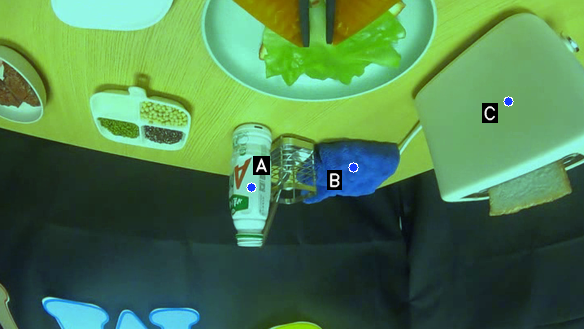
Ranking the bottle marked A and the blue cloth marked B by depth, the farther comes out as the blue cloth.
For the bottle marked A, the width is 64 mm.
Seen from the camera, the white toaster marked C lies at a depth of 198 mm.
